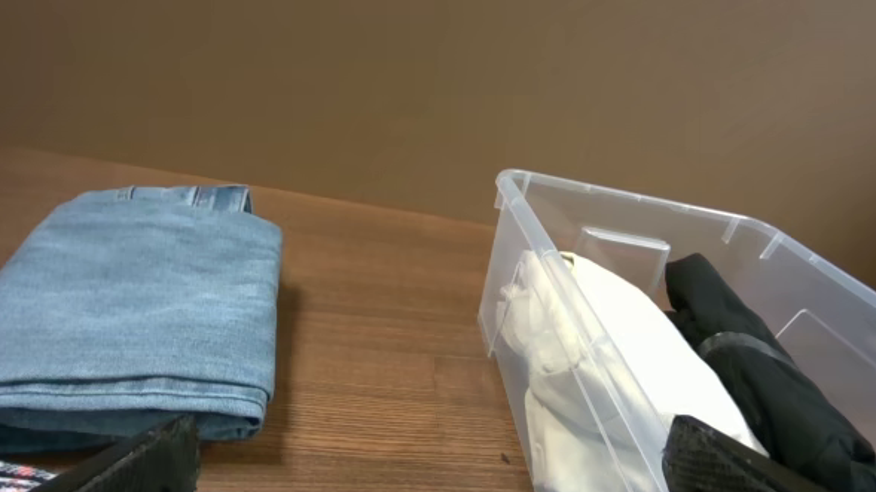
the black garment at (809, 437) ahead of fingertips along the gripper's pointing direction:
5.5 inches
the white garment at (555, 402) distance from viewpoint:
10.5 inches
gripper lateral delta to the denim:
left by 7.2 inches
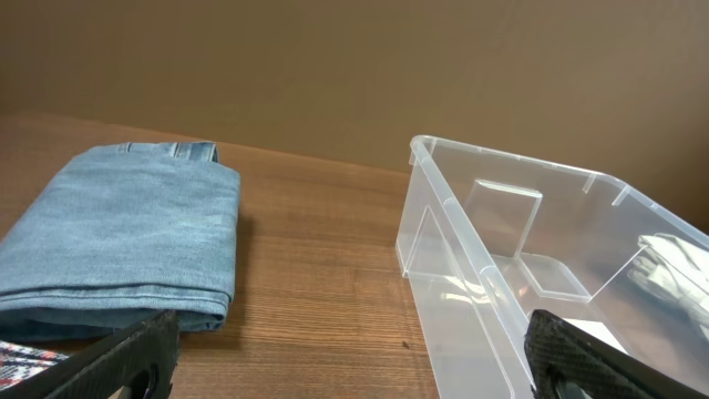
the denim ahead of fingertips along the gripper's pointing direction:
6.4 inches
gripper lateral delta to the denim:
left by 7.3 inches
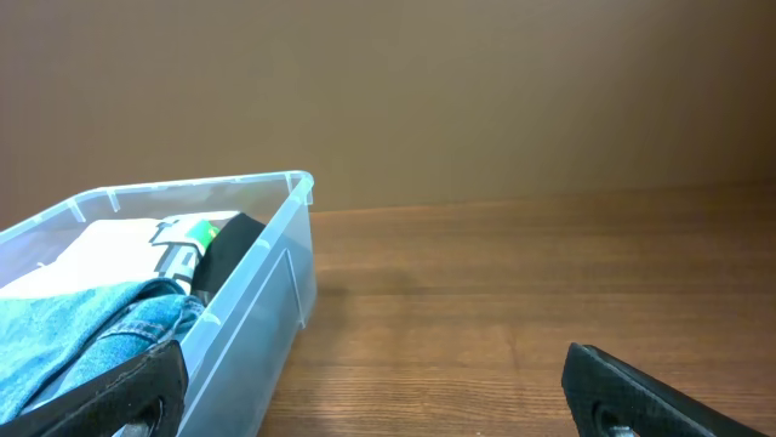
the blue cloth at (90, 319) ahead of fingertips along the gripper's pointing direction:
4.4 inches
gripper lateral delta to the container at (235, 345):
left by 3.5 inches
